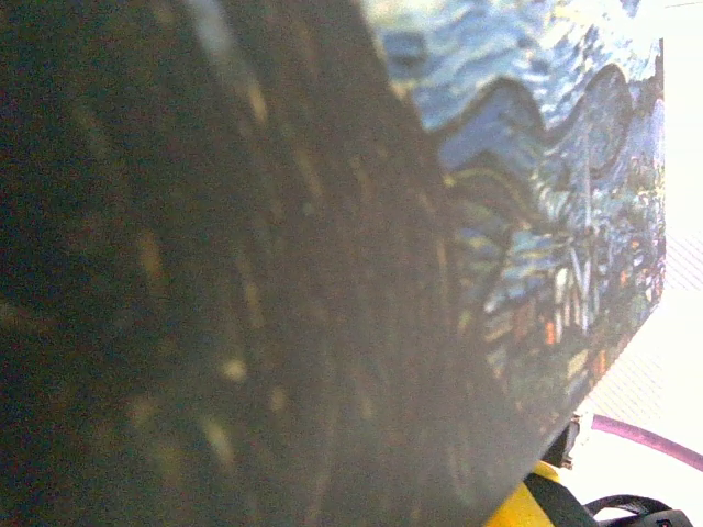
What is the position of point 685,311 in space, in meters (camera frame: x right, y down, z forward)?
(0.433, 0.059, 0.542)

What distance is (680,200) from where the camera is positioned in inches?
21.78

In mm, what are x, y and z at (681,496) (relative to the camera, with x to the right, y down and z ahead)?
(392, 270, 498)

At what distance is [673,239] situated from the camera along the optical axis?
21.80 inches

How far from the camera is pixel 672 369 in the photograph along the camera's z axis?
0.543 m

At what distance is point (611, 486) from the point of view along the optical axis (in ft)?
1.730

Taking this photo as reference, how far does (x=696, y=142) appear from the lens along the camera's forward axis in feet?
1.807

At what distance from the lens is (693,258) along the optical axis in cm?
54.3

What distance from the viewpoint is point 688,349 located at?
1.768 feet

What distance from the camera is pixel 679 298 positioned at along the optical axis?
0.546m

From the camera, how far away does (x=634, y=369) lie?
21.94 inches
